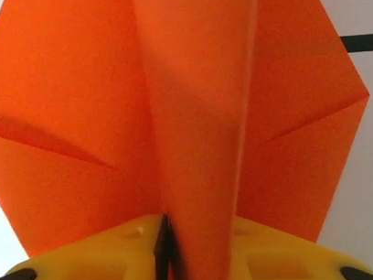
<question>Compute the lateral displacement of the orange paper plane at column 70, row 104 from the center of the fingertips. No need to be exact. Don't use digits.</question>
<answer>three centimetres to the left</answer>
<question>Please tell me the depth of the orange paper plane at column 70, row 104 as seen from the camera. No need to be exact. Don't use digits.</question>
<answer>nine centimetres</answer>
